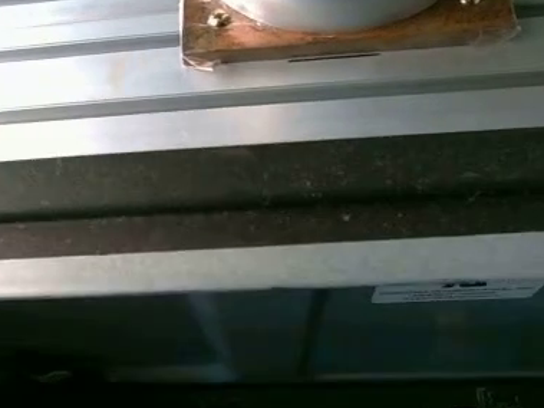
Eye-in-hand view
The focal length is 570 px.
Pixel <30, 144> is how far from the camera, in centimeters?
27.3
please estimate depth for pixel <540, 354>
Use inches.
6.7
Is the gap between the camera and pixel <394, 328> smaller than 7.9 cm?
no
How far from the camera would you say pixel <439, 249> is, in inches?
2.7
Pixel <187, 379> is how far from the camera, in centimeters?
19.7
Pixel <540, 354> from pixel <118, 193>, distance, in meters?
0.148
